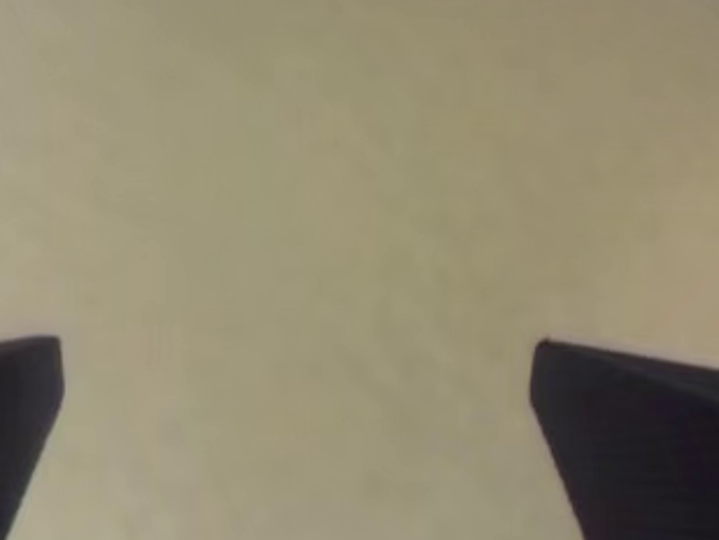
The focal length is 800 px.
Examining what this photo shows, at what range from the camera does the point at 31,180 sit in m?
0.28

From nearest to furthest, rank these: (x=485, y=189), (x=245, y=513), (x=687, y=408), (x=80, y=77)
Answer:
1. (x=687, y=408)
2. (x=245, y=513)
3. (x=80, y=77)
4. (x=485, y=189)

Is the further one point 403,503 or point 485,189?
point 485,189

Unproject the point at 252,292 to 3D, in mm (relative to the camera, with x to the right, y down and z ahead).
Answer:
(-39, 8, 293)

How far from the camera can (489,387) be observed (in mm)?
314

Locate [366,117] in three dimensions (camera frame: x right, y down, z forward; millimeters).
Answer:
(3, -66, 348)

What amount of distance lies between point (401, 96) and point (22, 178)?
17.4 cm

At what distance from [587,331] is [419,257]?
0.08 meters

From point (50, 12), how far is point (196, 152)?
0.09m

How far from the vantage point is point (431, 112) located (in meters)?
0.36

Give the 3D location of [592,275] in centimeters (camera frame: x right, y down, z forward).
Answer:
(10.6, 0.4, 35.8)

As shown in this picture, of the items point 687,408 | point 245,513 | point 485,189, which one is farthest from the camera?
point 485,189

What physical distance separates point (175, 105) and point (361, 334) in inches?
4.64

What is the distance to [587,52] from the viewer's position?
429 mm

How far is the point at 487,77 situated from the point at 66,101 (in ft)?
0.67

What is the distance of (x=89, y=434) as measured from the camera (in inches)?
9.80

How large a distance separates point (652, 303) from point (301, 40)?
206 millimetres

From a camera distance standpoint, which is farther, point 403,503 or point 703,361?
point 703,361

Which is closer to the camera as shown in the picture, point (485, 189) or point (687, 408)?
point (687, 408)

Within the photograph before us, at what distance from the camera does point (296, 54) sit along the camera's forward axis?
0.35 metres

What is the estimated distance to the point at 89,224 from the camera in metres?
0.28

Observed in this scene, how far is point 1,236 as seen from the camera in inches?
10.38

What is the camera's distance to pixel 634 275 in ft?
1.21
